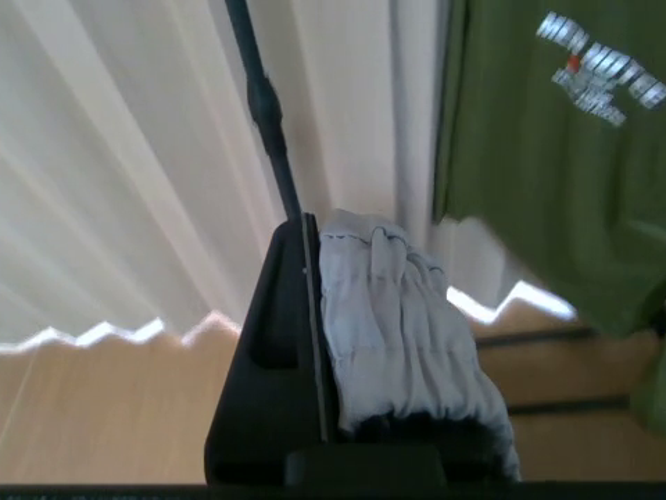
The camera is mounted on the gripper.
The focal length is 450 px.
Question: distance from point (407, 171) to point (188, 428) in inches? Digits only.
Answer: 35.4

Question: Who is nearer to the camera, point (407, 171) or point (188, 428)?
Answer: point (407, 171)

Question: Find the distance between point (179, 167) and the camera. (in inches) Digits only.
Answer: 32.5

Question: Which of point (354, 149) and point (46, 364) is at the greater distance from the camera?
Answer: point (46, 364)

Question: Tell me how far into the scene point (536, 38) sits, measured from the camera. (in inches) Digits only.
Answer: 23.3

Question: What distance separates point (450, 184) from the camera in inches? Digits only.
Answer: 34.1

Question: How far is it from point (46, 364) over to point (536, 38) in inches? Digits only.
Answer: 60.3

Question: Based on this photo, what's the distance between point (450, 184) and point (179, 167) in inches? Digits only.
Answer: 20.0

